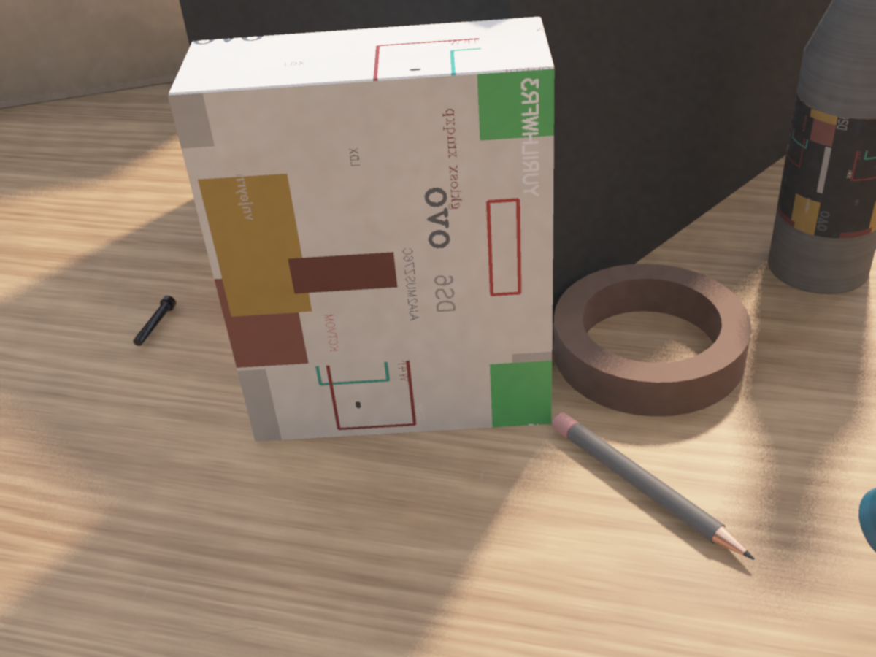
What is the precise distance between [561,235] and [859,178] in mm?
166

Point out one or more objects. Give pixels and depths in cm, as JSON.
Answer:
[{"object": "box", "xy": [379, 223], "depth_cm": 44.0}, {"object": "laptop", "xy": [87, 47], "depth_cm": 85.0}]

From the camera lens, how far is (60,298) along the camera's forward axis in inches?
25.22

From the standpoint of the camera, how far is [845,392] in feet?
1.717

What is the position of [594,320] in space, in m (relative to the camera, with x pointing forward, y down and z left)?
(0.579, -0.005, -0.092)

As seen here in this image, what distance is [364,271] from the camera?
45.6 centimetres

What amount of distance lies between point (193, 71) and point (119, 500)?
219 millimetres

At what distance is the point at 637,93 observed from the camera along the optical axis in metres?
0.550

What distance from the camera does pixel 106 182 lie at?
760mm

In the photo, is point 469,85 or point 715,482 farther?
point 715,482

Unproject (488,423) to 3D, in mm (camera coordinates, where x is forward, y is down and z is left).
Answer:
(517, 50, -26)

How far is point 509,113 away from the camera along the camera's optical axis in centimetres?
40.8

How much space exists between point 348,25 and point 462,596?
0.308 m

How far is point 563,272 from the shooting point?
0.571m

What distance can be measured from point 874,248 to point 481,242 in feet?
0.902

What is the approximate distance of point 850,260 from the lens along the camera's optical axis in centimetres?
57.6

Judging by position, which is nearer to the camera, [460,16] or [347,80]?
[347,80]

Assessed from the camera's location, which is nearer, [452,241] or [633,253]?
[452,241]
